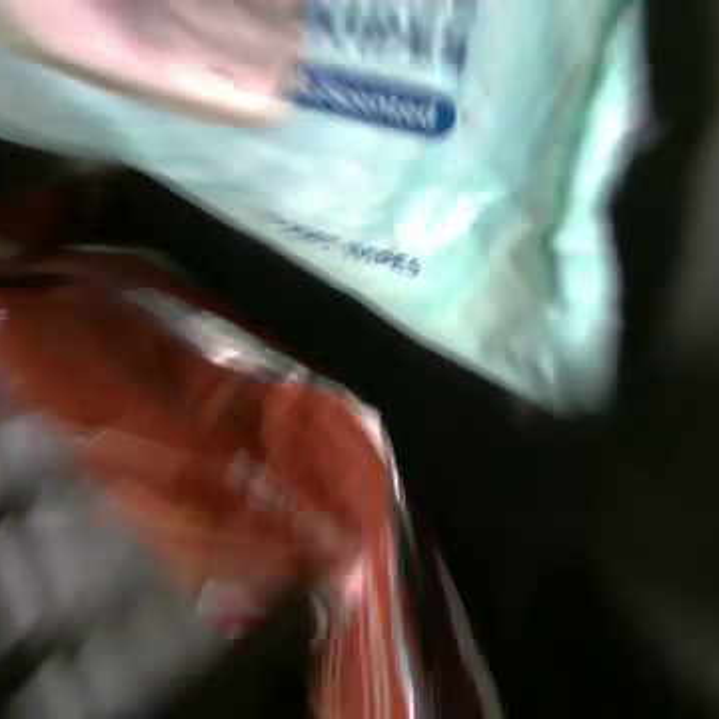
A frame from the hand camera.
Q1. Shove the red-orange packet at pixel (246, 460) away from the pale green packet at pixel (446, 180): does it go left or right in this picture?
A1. Left.

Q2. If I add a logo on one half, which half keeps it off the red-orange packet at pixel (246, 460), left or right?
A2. Right.

